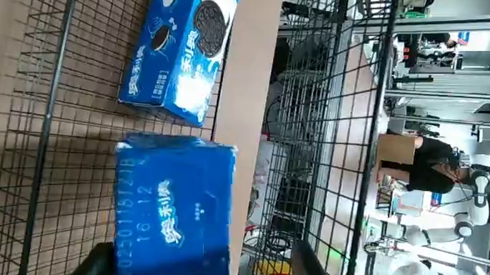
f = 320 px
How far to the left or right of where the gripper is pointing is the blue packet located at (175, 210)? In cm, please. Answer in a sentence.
The off-center distance of the blue packet located at (175, 210) from the gripper centerline is 1.1 cm left.
